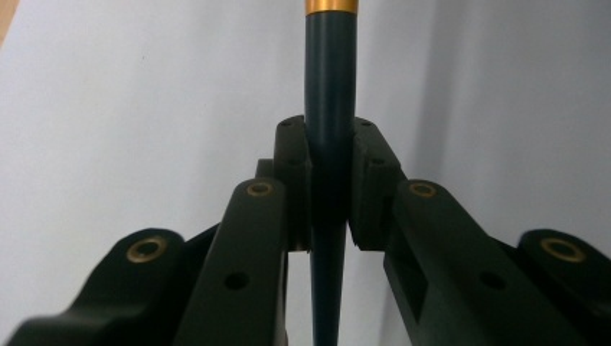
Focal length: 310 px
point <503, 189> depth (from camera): 13.7 cm.
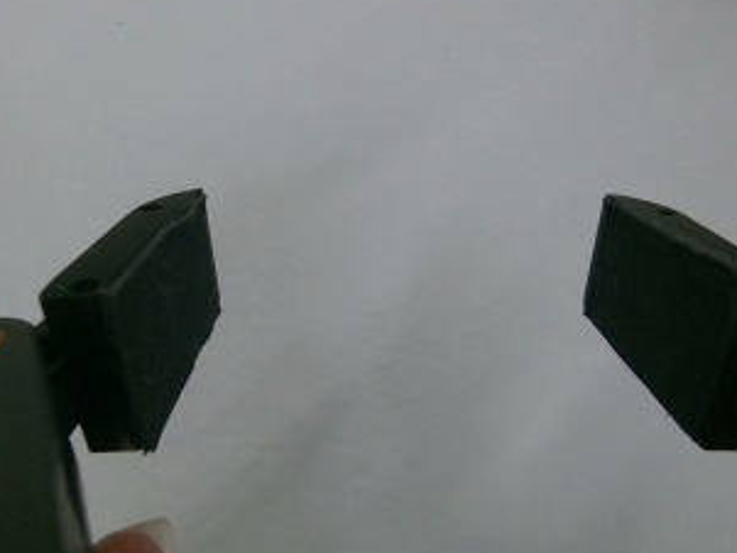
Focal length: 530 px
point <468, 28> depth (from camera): 23.0 cm.
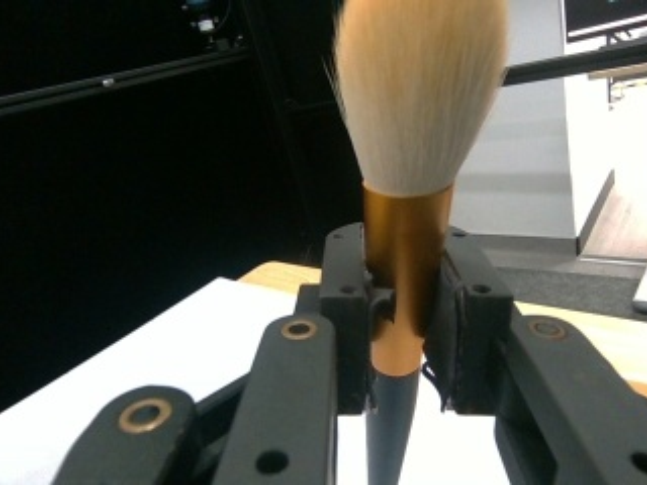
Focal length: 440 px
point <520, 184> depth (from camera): 159.7 cm.
